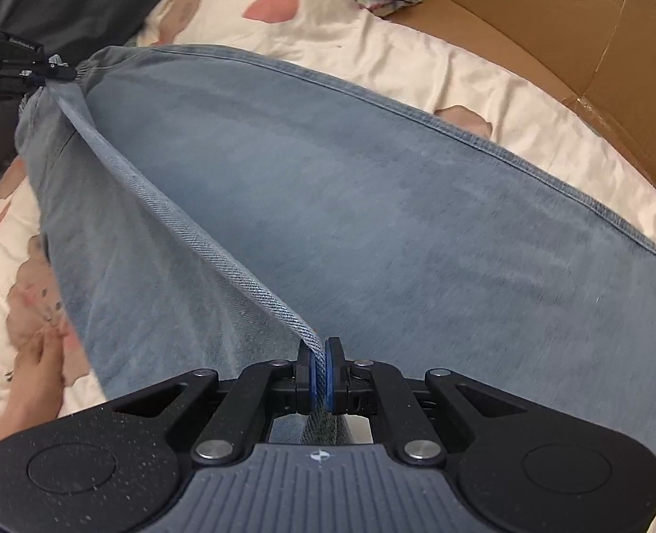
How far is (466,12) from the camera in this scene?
1.322 feet

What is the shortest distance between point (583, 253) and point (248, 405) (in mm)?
304

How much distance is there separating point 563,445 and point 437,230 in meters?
0.221

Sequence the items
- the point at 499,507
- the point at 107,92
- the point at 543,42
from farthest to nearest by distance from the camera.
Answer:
the point at 107,92, the point at 543,42, the point at 499,507

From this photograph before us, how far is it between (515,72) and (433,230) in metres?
0.285

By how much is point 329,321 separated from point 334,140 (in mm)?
163

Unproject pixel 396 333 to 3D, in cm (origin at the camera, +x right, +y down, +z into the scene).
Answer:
(4.7, 4.6, 23.7)

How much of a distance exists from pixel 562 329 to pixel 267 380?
0.828ft

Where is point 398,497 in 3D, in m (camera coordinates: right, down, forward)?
(0.011, 0.036, 0.045)

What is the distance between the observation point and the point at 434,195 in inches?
10.66

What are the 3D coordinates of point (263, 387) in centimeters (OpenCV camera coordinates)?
(-1.6, 3.0, 8.2)

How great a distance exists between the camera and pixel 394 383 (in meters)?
0.087

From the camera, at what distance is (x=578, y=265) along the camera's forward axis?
0.812 feet

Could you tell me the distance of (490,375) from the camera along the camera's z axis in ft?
0.715

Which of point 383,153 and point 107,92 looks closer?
point 383,153

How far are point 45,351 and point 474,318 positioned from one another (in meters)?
0.435

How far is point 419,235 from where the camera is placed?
0.260 m

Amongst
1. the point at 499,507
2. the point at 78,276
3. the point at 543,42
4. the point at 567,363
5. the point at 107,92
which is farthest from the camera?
the point at 107,92

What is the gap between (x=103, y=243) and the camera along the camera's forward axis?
291mm

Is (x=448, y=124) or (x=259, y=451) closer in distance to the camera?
(x=259, y=451)

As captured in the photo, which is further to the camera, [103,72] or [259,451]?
[103,72]

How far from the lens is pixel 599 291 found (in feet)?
0.776

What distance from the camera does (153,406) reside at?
0.238 feet
